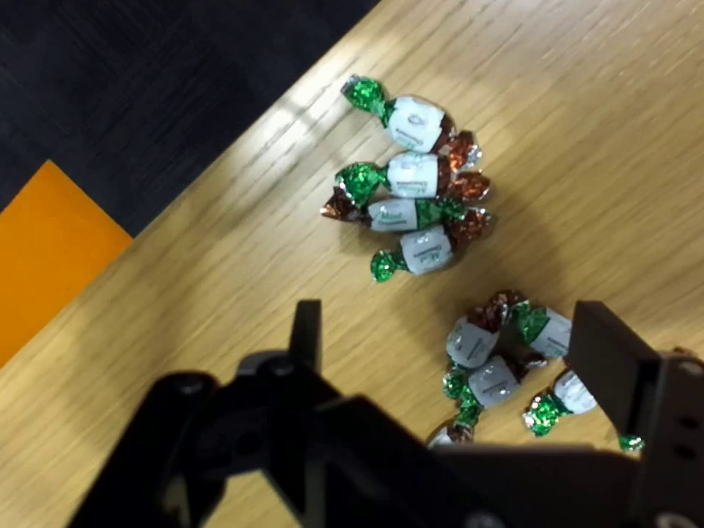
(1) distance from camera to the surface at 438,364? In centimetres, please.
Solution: 27.7 centimetres.
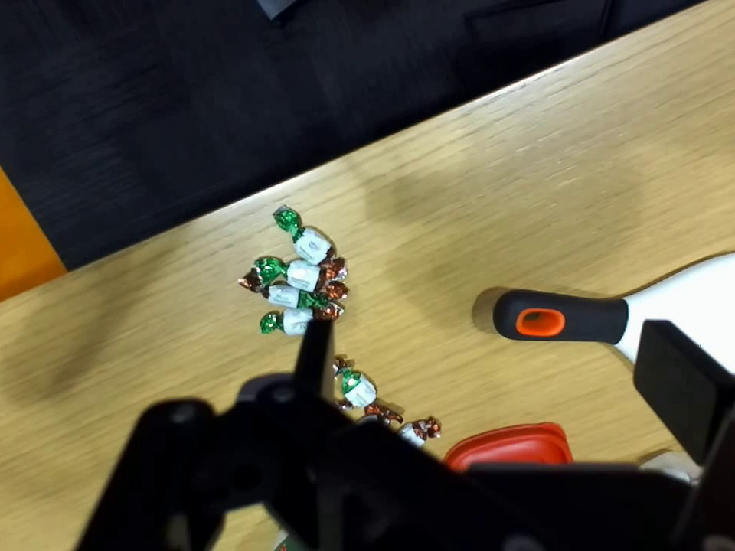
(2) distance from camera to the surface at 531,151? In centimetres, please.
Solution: 39.4 centimetres.
